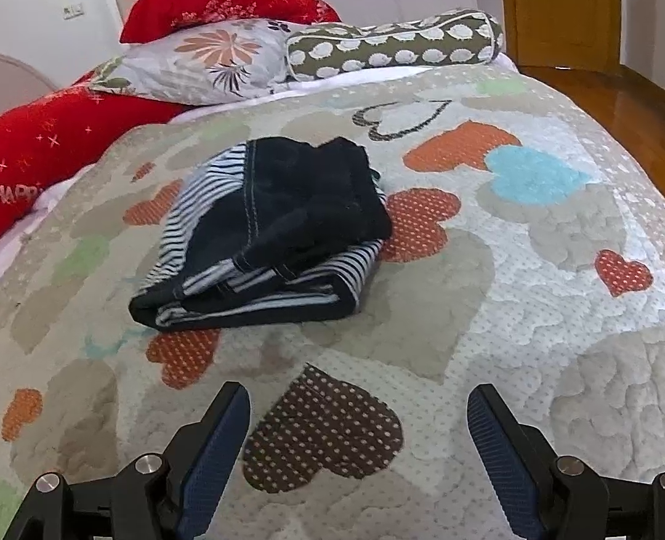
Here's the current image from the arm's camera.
Query: For this image, determine the depth of the heart-patterned quilt at pixel (579, 295). No need to be exact.
Result: 19 cm
Query: I'd like the distance from the camera to pixel (103, 203). No need to be exact.
Result: 48 cm
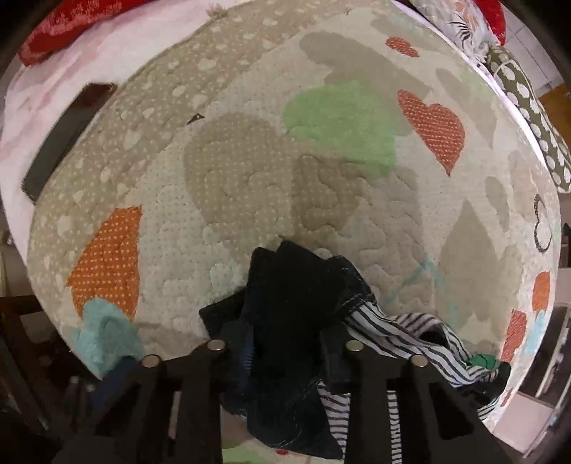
Query: For this image, determine the depth of pixel (272, 209). No need to be exact.
Result: 14 cm
Query: I'd like the distance from the camera to the pants at pixel (292, 321). No need to be exact.
Result: 11 cm
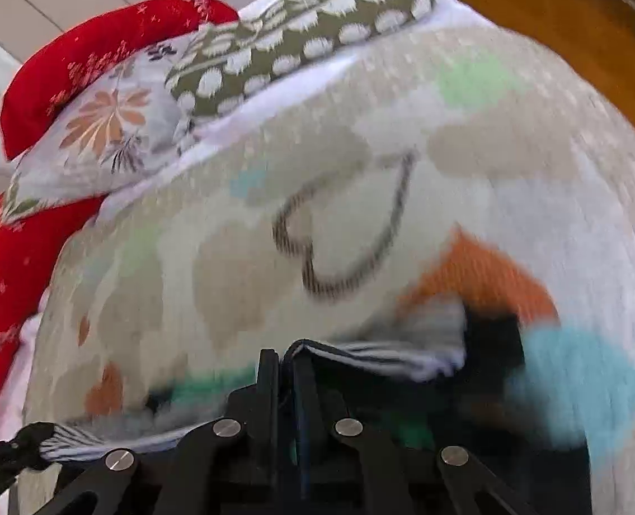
Query: For this image, determine the depth of the olive dotted pillow at pixel (300, 30). No need to be exact.
Result: 36 cm
Query: I'd like the distance from the camera to the floral pillow at pixel (104, 130). No need to be exact.
Result: 47 cm
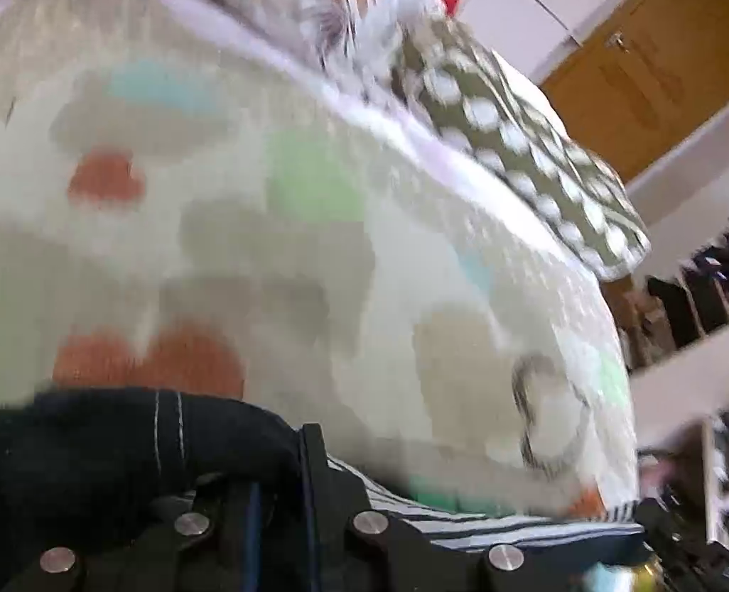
Query: For this image, determine the depth of pixel (280, 132). No need to be exact.
Result: 31 cm
Query: I'd like the distance from the camera to the pants at pixel (86, 458). No need to be exact.
Result: 10 cm
